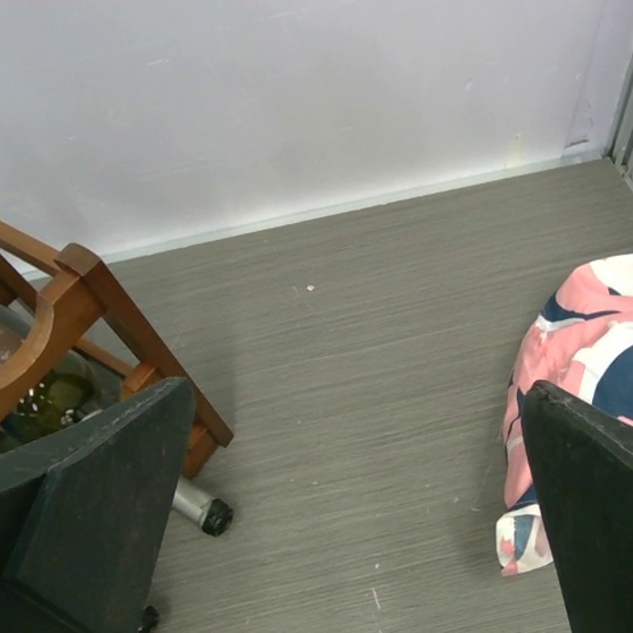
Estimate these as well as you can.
Horizontally, the wine rack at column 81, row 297 is offset from the gripper to the left.
The along-axis distance from the fingertips to the wine rack works out to fifteen centimetres.
